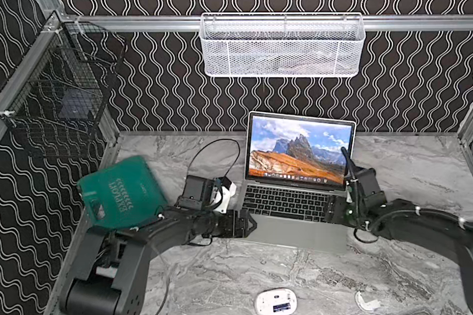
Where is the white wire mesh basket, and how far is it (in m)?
(232, 45), 1.048 m
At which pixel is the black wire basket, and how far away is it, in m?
(64, 91), 0.998 m
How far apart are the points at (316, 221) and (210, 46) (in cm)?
52.7
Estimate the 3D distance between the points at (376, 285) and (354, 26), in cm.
65.3
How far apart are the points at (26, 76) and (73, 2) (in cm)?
26.5
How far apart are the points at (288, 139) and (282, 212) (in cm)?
20.8
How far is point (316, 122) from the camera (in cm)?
104.0
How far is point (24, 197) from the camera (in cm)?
82.9
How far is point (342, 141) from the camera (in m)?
1.04
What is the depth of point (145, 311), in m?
0.87
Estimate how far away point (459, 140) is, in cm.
123.7
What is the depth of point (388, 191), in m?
1.09
